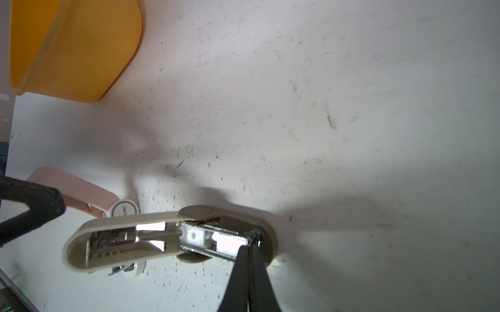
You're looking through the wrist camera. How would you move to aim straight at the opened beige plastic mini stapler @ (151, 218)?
5.7 cm left, 0.7 cm up

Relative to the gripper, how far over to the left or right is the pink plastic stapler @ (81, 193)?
13.4 cm left

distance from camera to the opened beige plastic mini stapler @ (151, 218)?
roughly 10.5 cm

